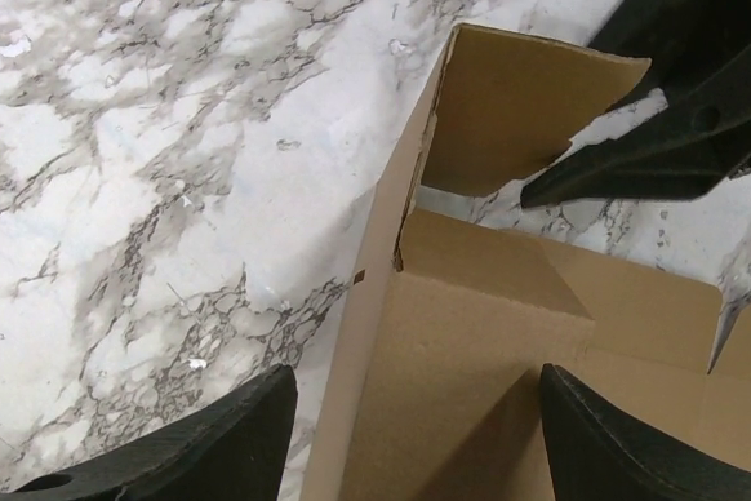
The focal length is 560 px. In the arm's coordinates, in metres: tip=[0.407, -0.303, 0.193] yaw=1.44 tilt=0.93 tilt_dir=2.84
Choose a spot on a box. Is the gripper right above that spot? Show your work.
Box: at (480, 302)
Spot straight below the gripper: (415, 377)
Gap right in the image ≈ 0.015 m
Gap up in the image ≈ 0.020 m
Image right, in the arm's axes = (cos(yaw), sin(yaw)) = (cos(1.44), sin(1.44)) = (0.130, 0.991)
Image up, in the arm's axes = (-sin(yaw), cos(yaw)) = (-0.991, 0.130)
Move = gap right × image right + gap up × image up = 0.015 × (0.130, 0.991) + 0.020 × (-0.991, 0.130) = (-0.018, 0.017) m
New position = tip + move = (0.407, -0.303) + (-0.018, 0.017) = (0.389, -0.286) m
Distance to move = √((-0.018)² + 0.017²) = 0.025 m
Lined up (within 0.02 m)? 0.025 ≥ 0.02, so no
